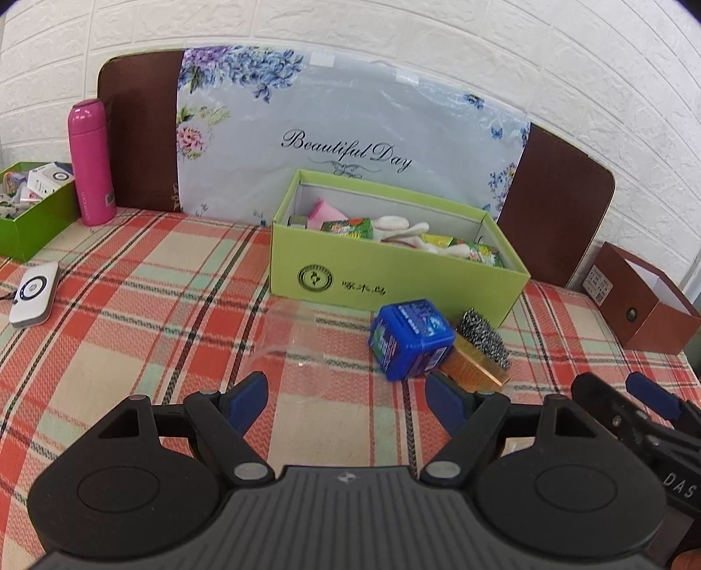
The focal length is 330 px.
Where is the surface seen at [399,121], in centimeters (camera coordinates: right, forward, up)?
(6.9, 37.4, 22.7)

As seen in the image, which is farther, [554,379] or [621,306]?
[621,306]

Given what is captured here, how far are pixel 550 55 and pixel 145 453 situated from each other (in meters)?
0.571

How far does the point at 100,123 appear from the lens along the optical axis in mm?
314

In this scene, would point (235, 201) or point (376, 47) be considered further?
point (235, 201)

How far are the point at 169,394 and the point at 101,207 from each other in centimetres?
35.7

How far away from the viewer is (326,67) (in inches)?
13.08

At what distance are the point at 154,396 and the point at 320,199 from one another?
0.326m

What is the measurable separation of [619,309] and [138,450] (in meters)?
0.647

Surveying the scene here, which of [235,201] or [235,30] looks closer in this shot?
[235,30]

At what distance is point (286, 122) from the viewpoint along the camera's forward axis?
37.6 centimetres

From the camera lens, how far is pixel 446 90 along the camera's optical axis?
13.60 inches

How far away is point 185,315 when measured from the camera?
30.2cm

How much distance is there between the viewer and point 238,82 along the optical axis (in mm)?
338

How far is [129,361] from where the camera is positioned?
0.247 metres

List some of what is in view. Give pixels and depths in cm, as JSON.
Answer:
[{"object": "green carton", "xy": [394, 280], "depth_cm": 33.2}, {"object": "checked tabletop", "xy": [131, 307], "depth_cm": 29.2}]

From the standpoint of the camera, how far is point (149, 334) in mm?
274

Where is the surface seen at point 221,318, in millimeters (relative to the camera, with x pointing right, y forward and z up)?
(-125, 311, -22)
